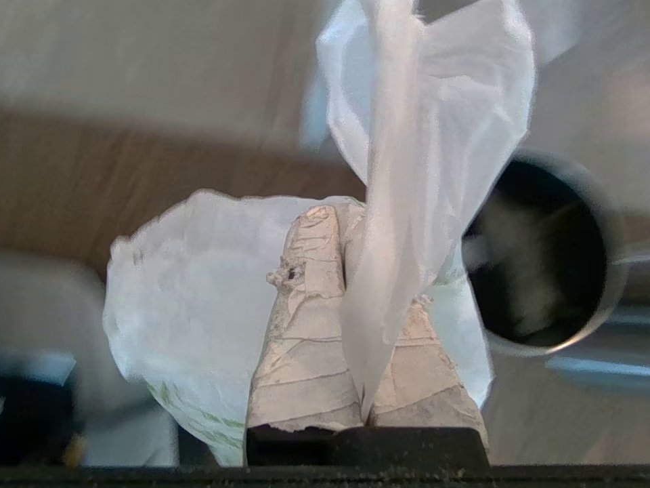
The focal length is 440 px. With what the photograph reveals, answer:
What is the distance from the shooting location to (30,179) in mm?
687

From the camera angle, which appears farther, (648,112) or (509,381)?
(648,112)

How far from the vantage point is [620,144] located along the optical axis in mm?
872

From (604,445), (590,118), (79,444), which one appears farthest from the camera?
(590,118)

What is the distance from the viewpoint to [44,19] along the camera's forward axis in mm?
746

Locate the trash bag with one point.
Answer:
(190, 304)

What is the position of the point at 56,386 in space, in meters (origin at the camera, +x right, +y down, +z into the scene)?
(-0.268, 0.142, 0.415)

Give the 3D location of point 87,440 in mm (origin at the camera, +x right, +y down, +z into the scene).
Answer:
(-236, 194, 413)

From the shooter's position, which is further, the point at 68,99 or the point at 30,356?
the point at 68,99

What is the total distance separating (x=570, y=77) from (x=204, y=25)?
71.7 centimetres

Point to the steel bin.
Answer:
(548, 257)

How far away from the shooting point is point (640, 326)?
1.842 ft

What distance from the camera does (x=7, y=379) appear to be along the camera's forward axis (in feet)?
1.327

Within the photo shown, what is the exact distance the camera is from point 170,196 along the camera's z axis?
71.0 centimetres

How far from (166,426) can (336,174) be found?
1.578ft

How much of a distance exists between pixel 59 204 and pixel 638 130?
1.078m

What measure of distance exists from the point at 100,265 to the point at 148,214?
0.365ft

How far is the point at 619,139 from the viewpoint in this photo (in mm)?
874

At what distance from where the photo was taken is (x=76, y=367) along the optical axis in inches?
16.66
